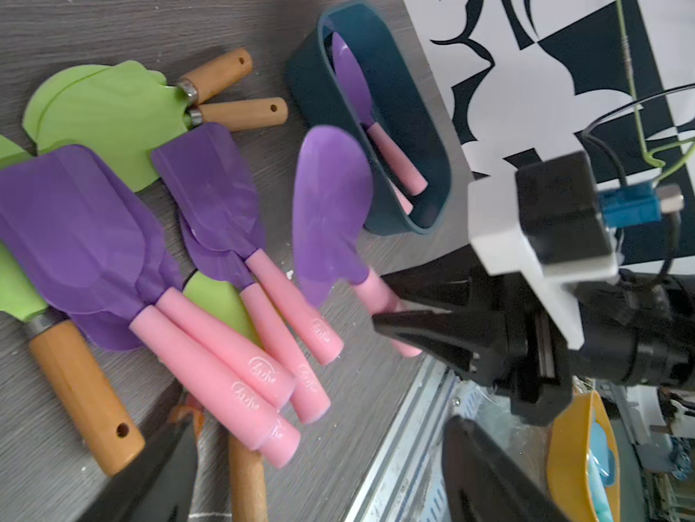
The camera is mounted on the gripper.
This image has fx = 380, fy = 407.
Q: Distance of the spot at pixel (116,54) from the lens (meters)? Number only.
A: 0.247
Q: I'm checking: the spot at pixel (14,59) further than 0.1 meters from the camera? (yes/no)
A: Yes
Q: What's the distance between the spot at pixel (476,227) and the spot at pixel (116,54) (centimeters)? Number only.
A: 26.9
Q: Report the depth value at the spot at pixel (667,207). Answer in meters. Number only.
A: 0.144
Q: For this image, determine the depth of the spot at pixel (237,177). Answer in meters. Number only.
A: 0.283
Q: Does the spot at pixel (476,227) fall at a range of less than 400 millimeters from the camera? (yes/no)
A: Yes
